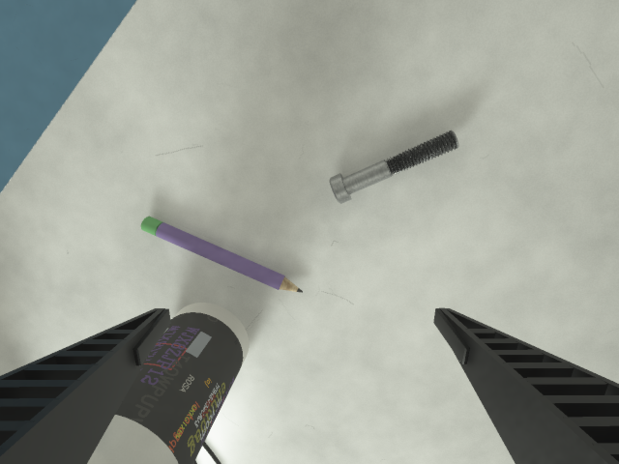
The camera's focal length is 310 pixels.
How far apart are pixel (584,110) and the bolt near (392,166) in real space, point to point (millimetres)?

112

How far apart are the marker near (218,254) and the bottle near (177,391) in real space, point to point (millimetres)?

90

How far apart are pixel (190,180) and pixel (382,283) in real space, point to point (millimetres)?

159

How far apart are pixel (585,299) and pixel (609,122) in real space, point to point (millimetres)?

114

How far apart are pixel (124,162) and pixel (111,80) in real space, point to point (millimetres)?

55

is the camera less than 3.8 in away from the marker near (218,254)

No

